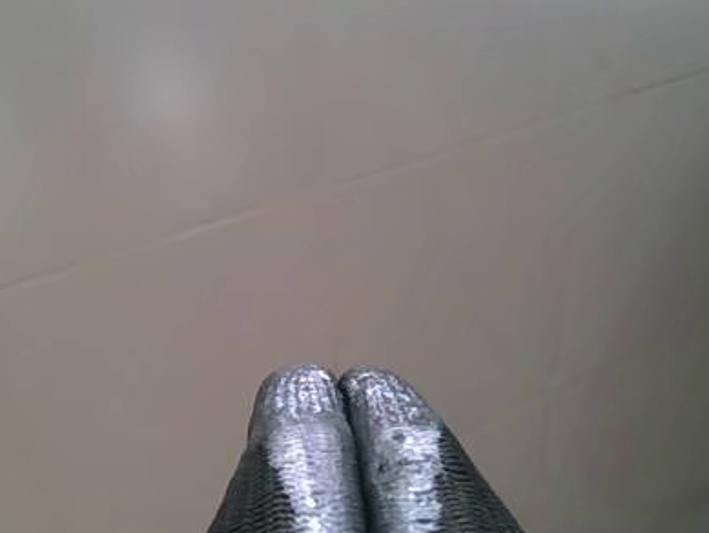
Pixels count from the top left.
Input: Determine whether the surface at column 584, row 44 is positioned farther from the camera than the surface at column 367, row 515. Return a boolean.
Output: true
Input: As seen in the photo, which lies farther from the camera: the surface at column 174, row 8 or the surface at column 653, row 70? Use a full sentence.
Output: Depth comparison of the surface at column 174, row 8 and the surface at column 653, row 70: the farther is the surface at column 653, row 70.
Input: Is the surface at column 214, row 172 set back farther from the camera than the surface at column 503, row 94? Return a boolean.
Output: false
Input: In this image, is the surface at column 294, row 230 over 900 millimeters away from the camera? Return a boolean.
Output: false
Input: Estimate, in the real 3D scene, the distance from the surface at column 503, row 94 to the surface at column 174, row 8. Use a full sentence.
Output: The direct distance between the surface at column 503, row 94 and the surface at column 174, row 8 works out to 193 millimeters.
Input: Compute the norm of the vector from the surface at column 584, row 44 to the surface at column 214, row 172. Use a full sentence.
Output: The 3D distance between the surface at column 584, row 44 and the surface at column 214, row 172 comes to 227 millimeters.
